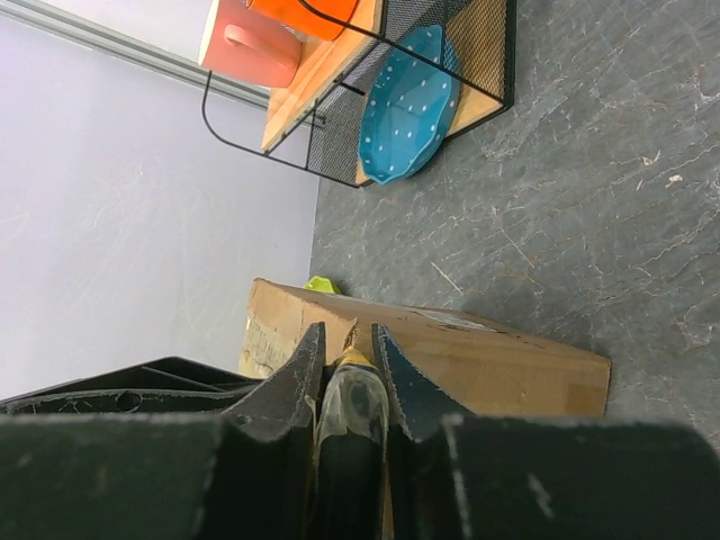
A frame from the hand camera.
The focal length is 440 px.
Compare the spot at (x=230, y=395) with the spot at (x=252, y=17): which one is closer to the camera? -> The spot at (x=230, y=395).
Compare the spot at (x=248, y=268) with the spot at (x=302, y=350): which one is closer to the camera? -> The spot at (x=302, y=350).
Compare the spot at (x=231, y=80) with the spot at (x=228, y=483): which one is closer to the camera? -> The spot at (x=228, y=483).
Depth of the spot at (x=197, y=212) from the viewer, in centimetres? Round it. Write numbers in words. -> Seventy-nine centimetres.
